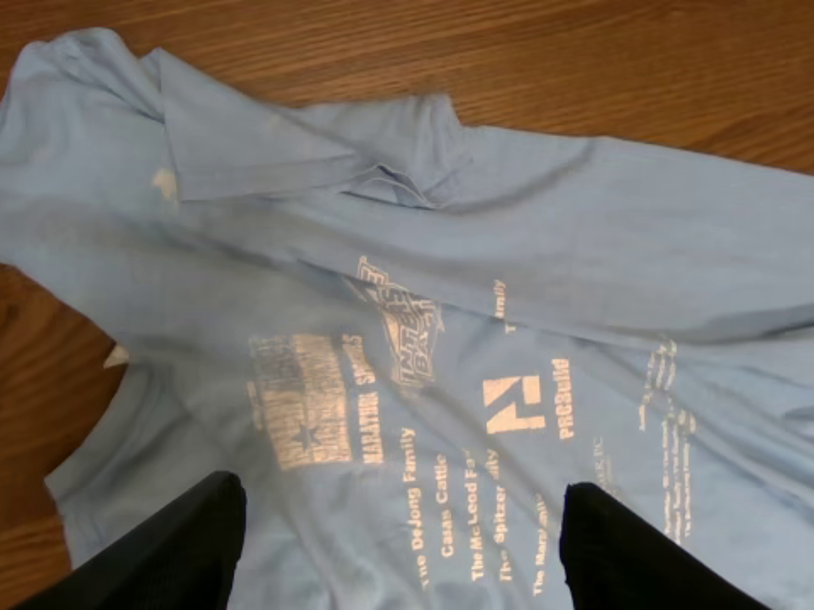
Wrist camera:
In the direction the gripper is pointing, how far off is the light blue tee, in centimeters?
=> around 24.7 cm
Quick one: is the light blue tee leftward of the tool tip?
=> no
